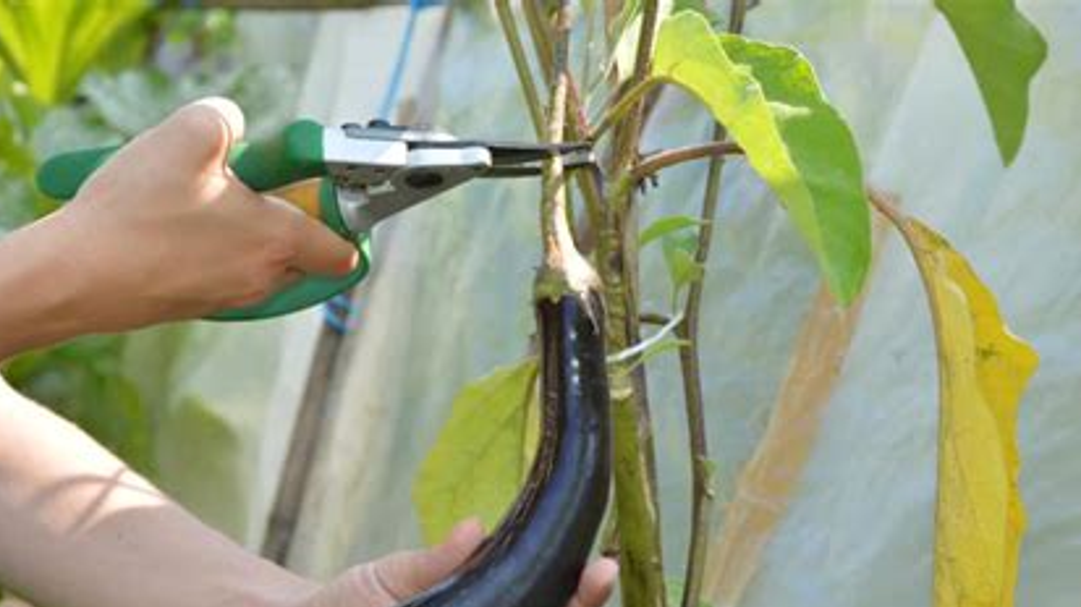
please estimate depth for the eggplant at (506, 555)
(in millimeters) 1187 millimeters.
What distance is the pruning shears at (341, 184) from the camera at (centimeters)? 121 centimeters.
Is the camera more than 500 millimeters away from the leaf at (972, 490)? Yes.
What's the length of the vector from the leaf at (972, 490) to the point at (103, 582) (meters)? 0.40 meters.
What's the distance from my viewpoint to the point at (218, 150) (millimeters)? 1187 millimeters.
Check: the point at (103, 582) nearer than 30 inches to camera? No.
